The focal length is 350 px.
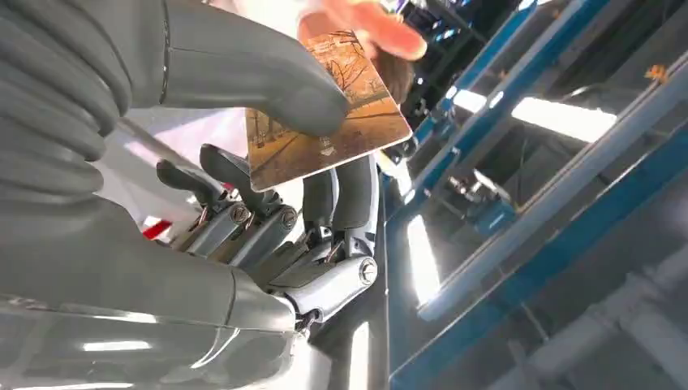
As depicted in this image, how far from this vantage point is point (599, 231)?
2.211 meters

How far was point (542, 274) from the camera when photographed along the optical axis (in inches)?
91.68

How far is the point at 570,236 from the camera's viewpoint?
2.237m

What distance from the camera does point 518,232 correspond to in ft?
7.835

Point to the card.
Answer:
(362, 127)

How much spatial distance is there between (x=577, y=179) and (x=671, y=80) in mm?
736

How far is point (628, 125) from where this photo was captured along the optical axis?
2182mm

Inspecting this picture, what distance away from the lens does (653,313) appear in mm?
1770

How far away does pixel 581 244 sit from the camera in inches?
88.46

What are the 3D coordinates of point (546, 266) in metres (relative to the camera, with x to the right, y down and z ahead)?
(1.337, 0.453, 2.308)

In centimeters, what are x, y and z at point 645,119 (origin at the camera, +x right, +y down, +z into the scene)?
(186.8, -48.8, 215.6)

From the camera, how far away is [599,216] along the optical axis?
2188 mm
